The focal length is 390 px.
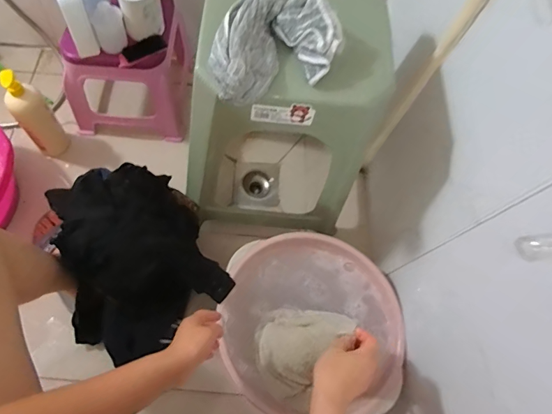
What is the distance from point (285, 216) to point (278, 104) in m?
0.390

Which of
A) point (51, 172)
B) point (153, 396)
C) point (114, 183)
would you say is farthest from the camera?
point (51, 172)

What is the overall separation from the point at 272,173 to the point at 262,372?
0.537 m

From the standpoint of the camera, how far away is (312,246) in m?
0.856

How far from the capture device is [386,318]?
2.725ft

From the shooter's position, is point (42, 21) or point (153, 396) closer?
point (153, 396)

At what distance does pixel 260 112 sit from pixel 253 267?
357mm

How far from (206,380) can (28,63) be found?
3.483 ft

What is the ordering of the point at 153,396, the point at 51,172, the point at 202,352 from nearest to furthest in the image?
the point at 153,396 → the point at 202,352 → the point at 51,172

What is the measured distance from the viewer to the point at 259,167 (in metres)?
1.088

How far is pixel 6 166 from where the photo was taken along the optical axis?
0.751 metres

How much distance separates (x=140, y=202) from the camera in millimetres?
731

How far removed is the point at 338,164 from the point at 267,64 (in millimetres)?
234

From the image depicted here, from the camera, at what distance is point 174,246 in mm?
732

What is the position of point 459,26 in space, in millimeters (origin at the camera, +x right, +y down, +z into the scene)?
(293, -293, 667)

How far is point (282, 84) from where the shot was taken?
1.794 ft

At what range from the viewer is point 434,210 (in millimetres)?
719

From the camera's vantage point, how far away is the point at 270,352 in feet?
2.470

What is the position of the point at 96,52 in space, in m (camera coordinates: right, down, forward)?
(-0.392, -0.340, 0.793)

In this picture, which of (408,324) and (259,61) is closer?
(259,61)

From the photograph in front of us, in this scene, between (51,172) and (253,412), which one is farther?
(51,172)

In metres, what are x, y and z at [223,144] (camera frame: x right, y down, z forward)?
(-0.146, -0.173, 1.049)

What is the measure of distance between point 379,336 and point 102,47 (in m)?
0.836
